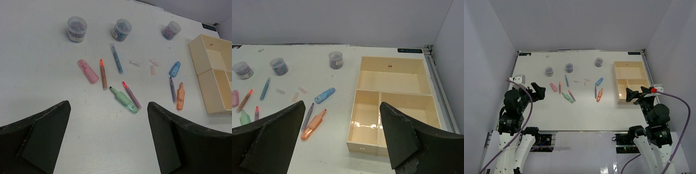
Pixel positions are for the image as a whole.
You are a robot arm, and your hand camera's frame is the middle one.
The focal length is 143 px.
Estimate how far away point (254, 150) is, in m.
0.070
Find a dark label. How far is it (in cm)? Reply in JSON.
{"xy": [410, 50], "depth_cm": 66.2}
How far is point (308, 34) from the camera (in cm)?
74.5
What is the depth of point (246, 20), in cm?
73.9
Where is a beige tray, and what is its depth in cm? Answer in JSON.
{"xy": [393, 92], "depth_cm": 41.9}
